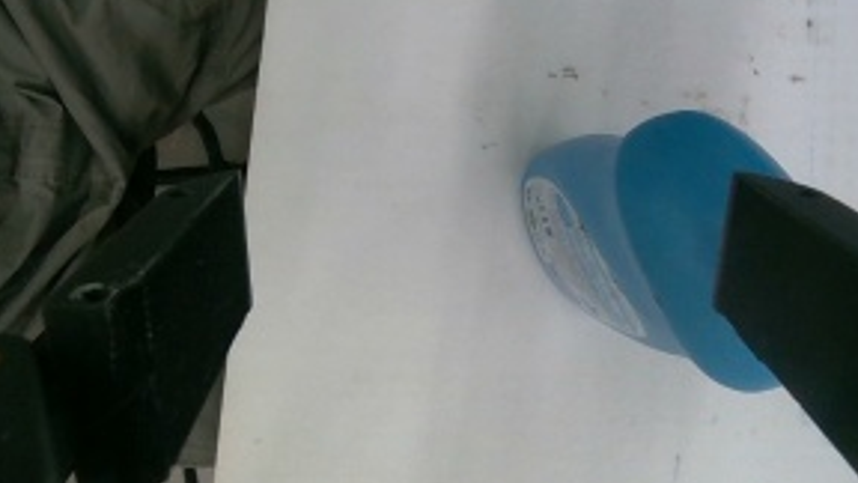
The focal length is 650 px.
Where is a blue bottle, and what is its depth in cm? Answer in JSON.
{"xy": [627, 195], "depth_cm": 19.0}
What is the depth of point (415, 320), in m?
0.329
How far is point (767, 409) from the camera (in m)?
0.336
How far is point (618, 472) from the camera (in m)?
0.330
